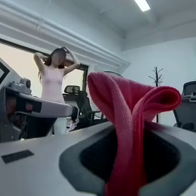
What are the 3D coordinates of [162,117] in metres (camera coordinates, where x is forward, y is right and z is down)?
(2.345, 1.533, 0.555)

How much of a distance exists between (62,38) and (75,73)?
0.99 metres

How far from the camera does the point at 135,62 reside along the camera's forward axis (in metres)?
2.93

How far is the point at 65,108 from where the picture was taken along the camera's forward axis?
0.21 m

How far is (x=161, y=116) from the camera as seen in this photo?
2375 millimetres

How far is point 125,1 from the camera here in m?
1.90

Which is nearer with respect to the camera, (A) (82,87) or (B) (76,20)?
(B) (76,20)

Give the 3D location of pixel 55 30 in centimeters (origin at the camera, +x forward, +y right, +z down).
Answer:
(163.2, -79.2, -109.4)

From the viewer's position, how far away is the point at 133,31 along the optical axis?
3009mm

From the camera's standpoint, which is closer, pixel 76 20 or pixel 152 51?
pixel 76 20

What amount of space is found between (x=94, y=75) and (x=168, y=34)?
3.21 metres

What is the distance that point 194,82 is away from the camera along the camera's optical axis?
2.580 feet

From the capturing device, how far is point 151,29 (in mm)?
2503

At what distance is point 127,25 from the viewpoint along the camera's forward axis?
9.386ft

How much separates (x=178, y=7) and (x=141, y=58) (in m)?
1.89

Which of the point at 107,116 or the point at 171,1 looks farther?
the point at 171,1

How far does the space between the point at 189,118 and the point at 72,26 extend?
2754 mm
